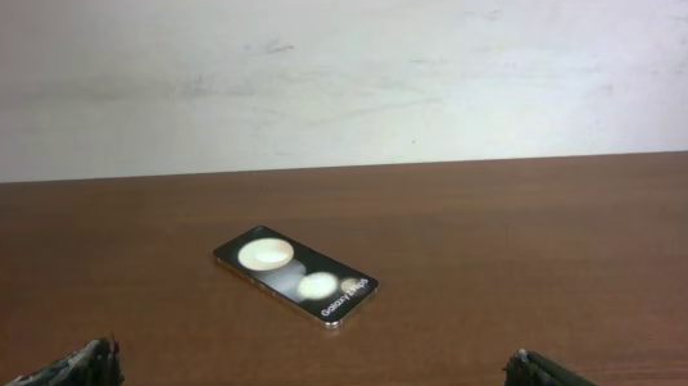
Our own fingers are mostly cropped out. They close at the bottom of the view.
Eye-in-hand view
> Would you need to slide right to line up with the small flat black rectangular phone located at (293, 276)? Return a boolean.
false
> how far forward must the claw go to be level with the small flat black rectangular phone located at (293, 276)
Around 258 mm to go.
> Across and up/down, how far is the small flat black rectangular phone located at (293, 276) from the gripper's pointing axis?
It's 26 mm left and 145 mm down in the gripper's frame.
